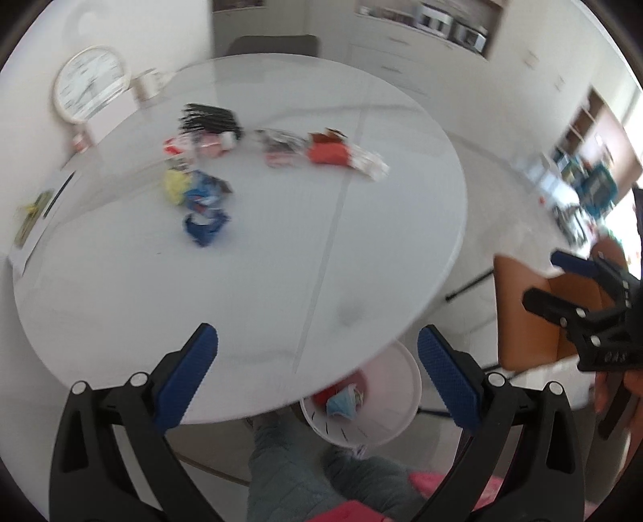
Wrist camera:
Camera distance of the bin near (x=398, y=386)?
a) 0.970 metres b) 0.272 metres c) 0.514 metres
c
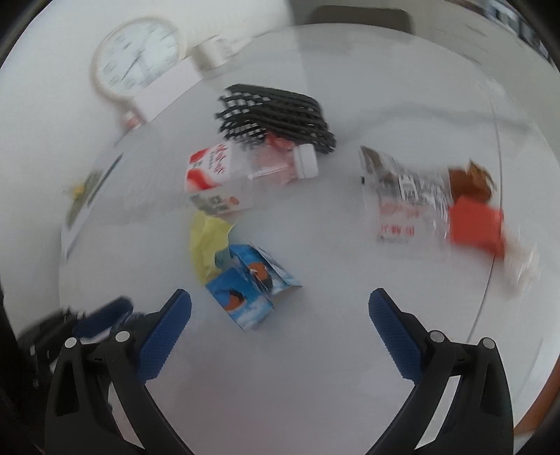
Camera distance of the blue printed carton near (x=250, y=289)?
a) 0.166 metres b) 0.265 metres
a
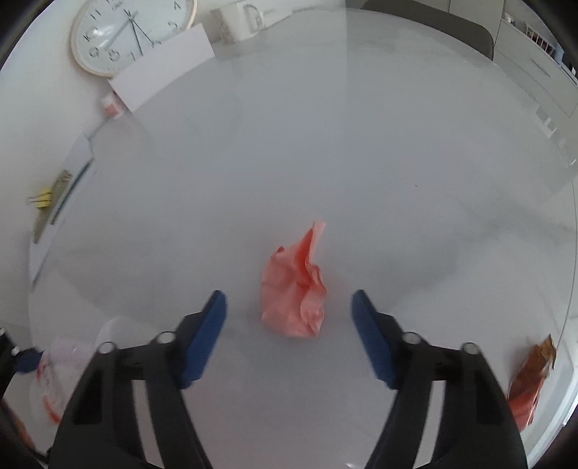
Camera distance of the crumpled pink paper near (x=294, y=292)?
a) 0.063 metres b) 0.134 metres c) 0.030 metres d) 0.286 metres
b
